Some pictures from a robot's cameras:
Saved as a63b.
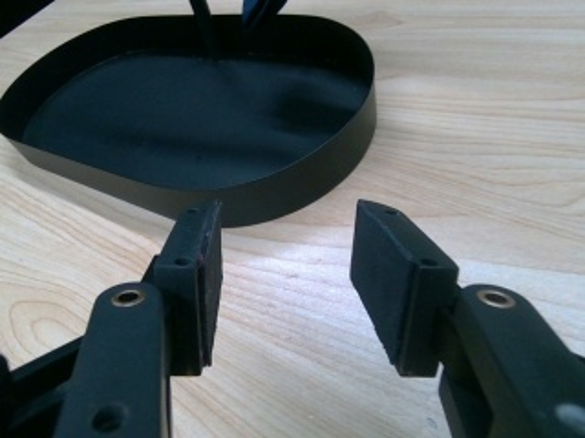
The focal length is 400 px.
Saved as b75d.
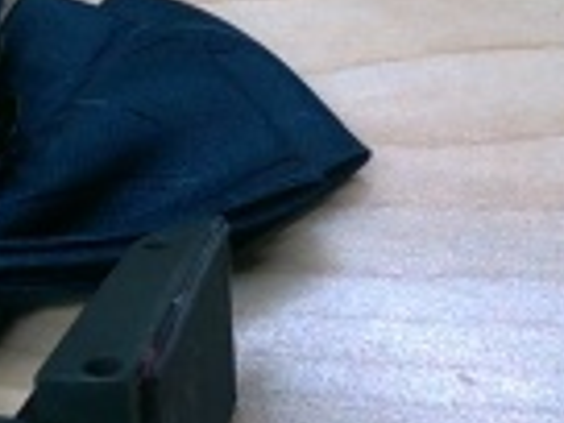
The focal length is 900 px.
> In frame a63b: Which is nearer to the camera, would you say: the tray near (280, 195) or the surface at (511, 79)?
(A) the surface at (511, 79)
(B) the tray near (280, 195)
B
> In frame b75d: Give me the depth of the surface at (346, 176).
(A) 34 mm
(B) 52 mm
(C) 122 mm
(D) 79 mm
C
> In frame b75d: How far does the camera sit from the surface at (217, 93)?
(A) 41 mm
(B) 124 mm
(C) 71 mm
B
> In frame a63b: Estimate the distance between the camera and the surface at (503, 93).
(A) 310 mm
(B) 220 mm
B
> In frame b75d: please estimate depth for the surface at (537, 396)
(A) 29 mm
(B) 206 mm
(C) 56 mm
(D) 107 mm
D
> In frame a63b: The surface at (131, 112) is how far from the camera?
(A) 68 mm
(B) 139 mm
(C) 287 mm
C
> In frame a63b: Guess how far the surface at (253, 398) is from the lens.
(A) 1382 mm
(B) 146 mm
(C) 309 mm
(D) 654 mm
B
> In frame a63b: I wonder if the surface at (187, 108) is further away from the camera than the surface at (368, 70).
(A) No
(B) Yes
B
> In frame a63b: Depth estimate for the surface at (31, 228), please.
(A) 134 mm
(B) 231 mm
B
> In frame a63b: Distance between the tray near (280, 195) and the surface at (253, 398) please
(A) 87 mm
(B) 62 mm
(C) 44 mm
A
